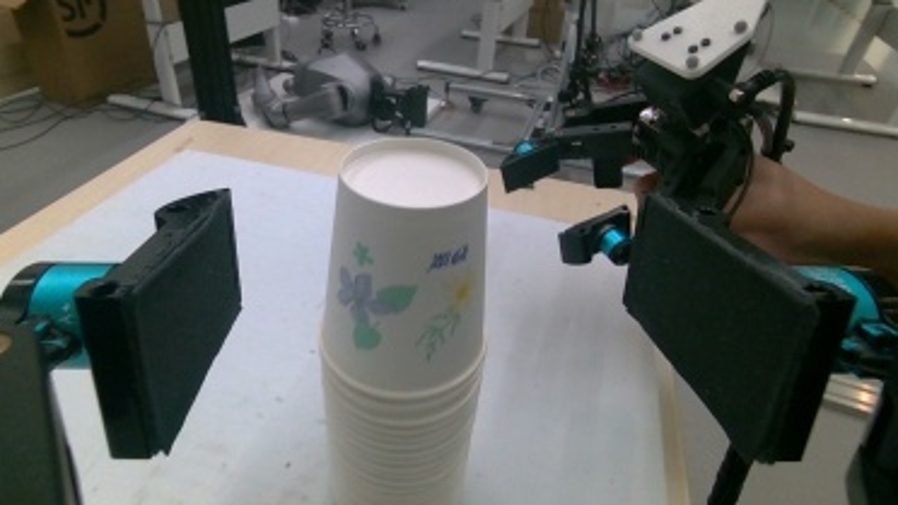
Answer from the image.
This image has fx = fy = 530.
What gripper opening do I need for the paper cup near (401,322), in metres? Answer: 0.057
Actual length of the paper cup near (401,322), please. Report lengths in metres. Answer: 0.098
